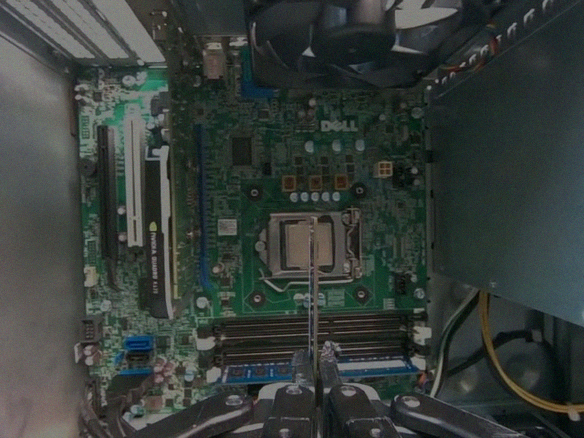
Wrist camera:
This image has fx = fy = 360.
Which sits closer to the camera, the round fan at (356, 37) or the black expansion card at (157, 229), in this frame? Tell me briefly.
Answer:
The round fan, it seems.
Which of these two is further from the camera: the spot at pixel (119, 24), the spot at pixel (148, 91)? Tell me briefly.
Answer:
The spot at pixel (148, 91) is the more distant one.
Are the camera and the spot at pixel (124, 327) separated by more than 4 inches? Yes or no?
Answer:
Yes
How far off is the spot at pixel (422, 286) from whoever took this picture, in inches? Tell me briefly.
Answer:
The spot at pixel (422, 286) sits about 10.5 inches away.
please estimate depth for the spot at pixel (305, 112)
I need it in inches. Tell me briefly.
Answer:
Close to 9.9 inches.
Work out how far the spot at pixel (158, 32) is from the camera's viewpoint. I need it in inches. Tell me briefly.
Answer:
I'd estimate 7.2 inches.
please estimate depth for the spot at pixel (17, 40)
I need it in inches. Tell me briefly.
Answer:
Maybe 7.7 inches.
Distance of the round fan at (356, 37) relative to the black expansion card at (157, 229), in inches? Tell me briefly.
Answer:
Looks like 5.1 inches.
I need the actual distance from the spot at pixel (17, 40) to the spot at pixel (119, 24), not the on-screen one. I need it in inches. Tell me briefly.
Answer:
Looks like 2.2 inches.
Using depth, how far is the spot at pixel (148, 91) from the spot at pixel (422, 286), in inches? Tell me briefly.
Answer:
Looks like 9.5 inches.
